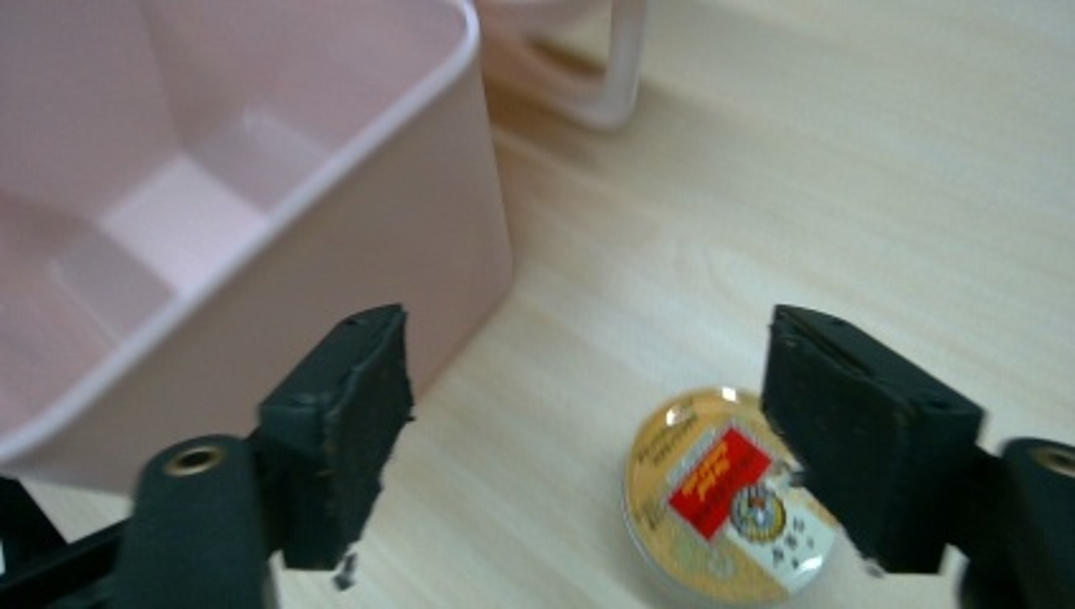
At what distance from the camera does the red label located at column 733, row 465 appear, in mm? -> 186 millimeters
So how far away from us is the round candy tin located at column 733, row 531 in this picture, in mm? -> 177 millimeters
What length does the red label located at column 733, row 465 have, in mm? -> 35 millimeters
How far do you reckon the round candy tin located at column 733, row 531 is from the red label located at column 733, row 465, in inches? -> 0.8 inches
